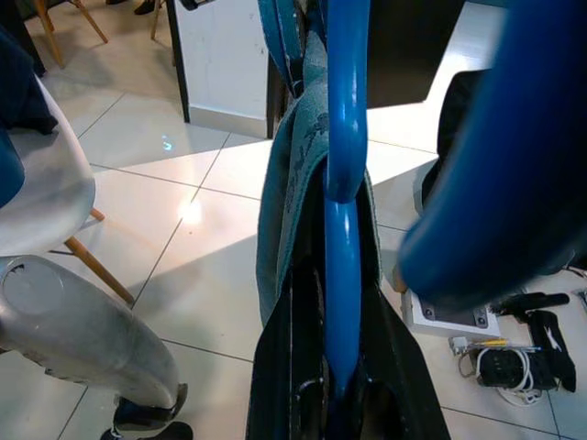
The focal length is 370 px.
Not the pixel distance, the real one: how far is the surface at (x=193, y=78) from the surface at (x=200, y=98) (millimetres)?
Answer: 78
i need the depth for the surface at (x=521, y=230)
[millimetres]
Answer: 75
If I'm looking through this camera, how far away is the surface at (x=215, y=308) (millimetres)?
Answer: 969
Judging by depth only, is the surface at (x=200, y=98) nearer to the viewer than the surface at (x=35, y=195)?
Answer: no
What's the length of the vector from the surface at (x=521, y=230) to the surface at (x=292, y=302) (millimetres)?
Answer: 49
